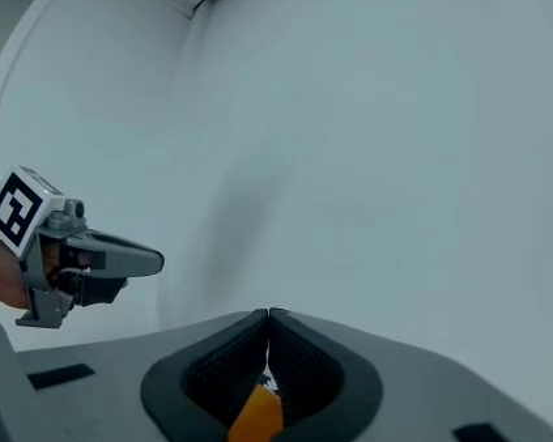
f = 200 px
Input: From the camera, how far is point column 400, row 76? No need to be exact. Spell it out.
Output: Three hundred eighty-two millimetres
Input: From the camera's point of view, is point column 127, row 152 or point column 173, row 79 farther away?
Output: Point column 173, row 79
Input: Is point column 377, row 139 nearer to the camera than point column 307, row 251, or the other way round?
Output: Point column 377, row 139
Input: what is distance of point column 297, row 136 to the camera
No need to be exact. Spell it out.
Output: Five hundred fifty-seven millimetres
